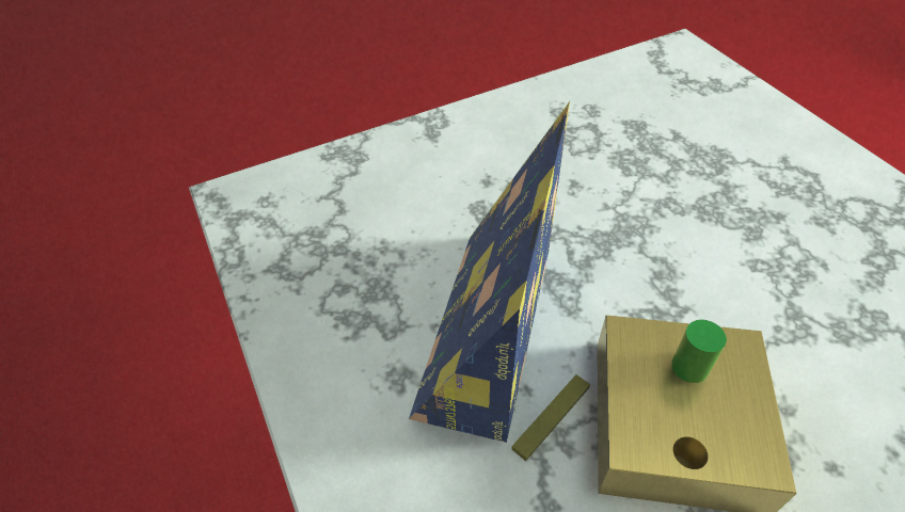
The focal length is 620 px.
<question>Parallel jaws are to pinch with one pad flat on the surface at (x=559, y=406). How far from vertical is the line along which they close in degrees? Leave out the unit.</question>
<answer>1</answer>
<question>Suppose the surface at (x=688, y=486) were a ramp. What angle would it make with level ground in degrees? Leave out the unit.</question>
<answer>90</answer>
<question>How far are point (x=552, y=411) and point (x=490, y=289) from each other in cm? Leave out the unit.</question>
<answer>10</answer>
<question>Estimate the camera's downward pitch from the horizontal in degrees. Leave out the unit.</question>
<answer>49</answer>
